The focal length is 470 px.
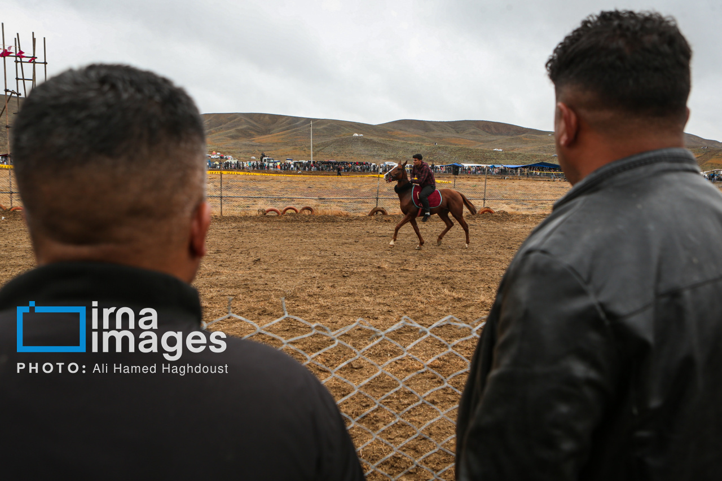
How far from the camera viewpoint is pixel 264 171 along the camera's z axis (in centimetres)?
5659

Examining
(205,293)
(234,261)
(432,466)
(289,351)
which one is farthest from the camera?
(234,261)

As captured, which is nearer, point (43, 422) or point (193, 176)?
point (43, 422)

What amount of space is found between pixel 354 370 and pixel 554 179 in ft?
173

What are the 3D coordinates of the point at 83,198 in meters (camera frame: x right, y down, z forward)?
(-0.49, -0.07, 0.82)

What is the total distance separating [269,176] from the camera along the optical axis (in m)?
43.5

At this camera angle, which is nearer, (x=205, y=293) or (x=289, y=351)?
(x=289, y=351)

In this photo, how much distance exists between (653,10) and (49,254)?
5.37ft

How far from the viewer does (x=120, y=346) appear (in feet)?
2.53

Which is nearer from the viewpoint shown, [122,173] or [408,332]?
[122,173]

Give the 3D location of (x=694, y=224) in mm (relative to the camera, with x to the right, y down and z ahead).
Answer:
(795, -39, 1111)

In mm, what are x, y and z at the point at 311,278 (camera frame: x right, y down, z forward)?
(-823, 639, 7777)

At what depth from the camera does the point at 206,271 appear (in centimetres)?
814

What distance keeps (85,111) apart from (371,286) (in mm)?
6625

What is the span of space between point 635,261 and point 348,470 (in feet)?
2.56

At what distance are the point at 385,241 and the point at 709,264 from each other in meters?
10.8

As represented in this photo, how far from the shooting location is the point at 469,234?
13.4m

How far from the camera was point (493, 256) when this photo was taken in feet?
33.3

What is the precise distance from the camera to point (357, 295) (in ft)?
22.1

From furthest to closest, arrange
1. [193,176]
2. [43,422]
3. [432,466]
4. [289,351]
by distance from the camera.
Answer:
[289,351]
[432,466]
[193,176]
[43,422]

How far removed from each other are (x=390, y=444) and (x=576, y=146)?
2.40m

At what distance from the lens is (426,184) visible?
11430 millimetres

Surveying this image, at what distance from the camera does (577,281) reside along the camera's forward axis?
3.43ft
